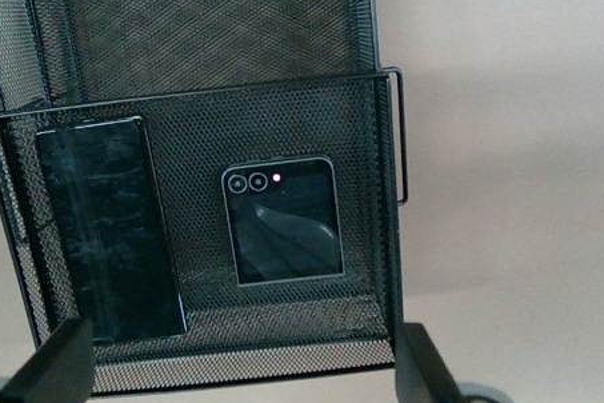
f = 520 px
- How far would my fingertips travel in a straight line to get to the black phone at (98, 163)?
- Approximately 201 mm.
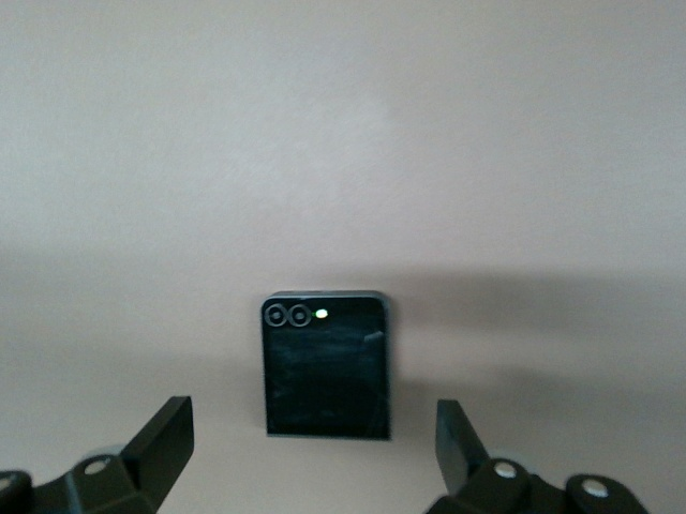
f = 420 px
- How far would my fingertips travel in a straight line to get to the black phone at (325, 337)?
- Approximately 72 mm.
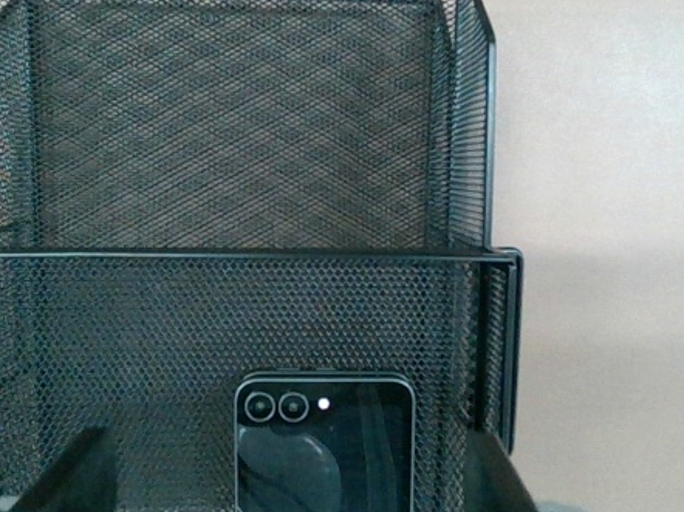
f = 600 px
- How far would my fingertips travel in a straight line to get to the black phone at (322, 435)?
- Approximately 78 mm.
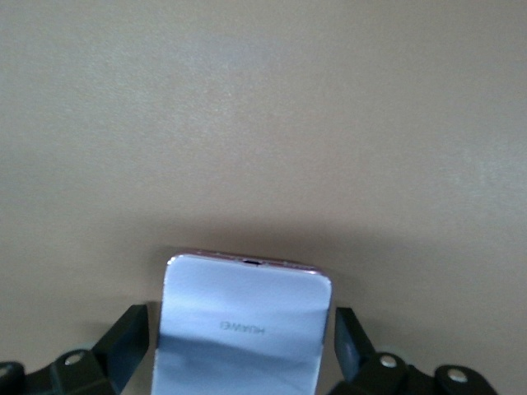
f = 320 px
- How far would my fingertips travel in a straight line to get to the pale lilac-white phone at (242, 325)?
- Approximately 26 mm.
